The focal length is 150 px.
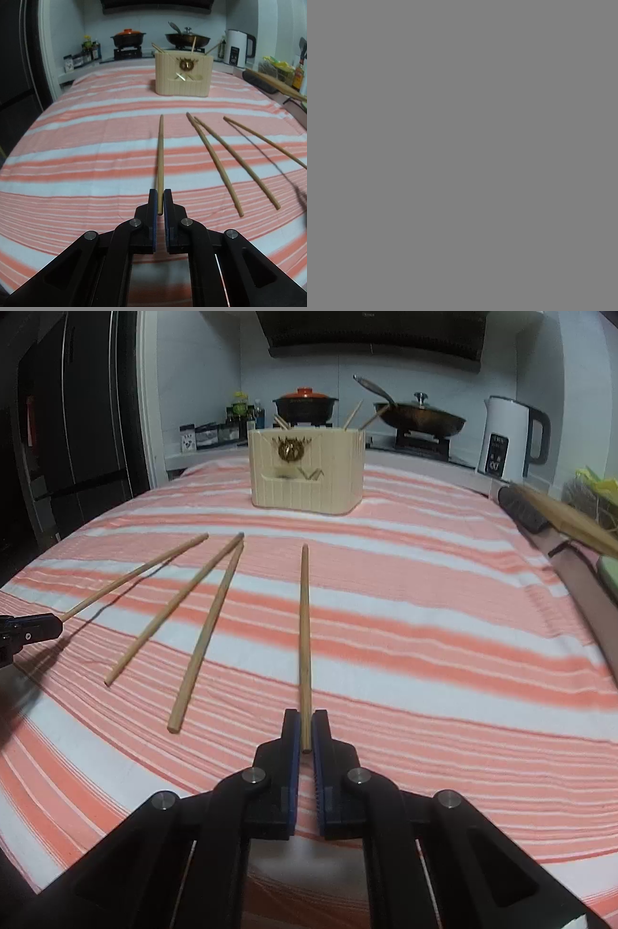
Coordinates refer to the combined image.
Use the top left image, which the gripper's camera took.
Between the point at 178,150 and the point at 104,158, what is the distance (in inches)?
4.55

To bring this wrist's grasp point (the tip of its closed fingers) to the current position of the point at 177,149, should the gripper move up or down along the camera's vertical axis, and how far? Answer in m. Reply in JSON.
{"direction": "up", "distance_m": 0.044}

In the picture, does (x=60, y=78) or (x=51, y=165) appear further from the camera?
(x=60, y=78)

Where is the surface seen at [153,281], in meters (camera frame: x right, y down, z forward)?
(-0.002, 0.118, 0.096)

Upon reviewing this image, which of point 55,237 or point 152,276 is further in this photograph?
point 55,237

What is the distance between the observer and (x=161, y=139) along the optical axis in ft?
0.78

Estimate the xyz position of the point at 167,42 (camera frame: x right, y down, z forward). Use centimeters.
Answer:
(11.4, -97.8, 100.3)

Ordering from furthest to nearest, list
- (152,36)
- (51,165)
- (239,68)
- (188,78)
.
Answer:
(152,36) → (239,68) → (188,78) → (51,165)

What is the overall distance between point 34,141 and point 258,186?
457 mm

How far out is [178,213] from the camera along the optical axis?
86 millimetres

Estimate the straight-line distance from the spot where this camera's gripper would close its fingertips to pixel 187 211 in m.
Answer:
0.05

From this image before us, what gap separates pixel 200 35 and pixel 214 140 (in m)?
0.89

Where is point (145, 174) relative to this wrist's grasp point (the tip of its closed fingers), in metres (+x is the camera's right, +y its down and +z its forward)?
(-0.015, -0.010, 0.063)

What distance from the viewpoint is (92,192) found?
0.567ft

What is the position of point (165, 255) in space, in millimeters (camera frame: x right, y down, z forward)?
(11, 98, 116)

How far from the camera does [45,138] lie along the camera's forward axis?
0.894 feet

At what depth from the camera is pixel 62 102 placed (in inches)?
16.93

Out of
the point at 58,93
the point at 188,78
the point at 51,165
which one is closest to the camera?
the point at 51,165

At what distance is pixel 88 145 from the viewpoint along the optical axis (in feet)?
0.79

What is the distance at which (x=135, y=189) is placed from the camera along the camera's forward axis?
0.18 m

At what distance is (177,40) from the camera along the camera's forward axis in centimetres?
73.9

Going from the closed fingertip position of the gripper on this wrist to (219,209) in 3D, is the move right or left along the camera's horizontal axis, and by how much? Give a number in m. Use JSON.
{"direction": "right", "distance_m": 0.072}

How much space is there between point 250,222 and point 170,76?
372 mm

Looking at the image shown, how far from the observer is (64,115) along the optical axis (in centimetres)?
33.8

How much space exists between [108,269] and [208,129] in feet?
0.87

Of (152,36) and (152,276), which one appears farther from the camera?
(152,36)

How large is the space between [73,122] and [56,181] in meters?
0.18
